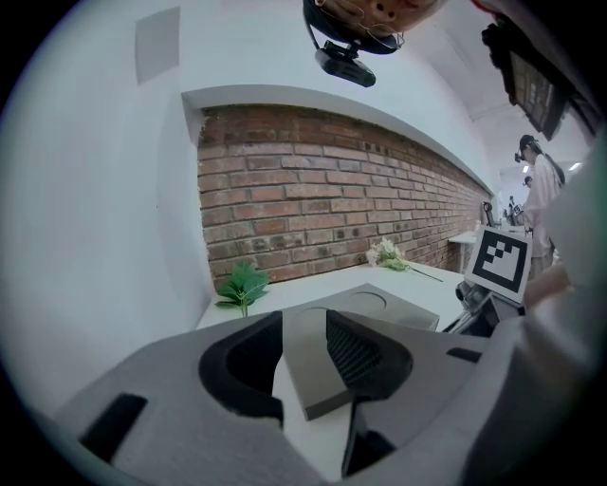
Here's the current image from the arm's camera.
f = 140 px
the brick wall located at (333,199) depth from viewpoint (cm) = 56
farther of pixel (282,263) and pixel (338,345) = pixel (282,263)
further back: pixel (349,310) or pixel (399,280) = pixel (399,280)
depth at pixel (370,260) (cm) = 57
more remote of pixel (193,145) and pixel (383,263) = pixel (383,263)
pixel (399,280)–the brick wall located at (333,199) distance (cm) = 39
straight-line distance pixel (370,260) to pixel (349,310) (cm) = 39
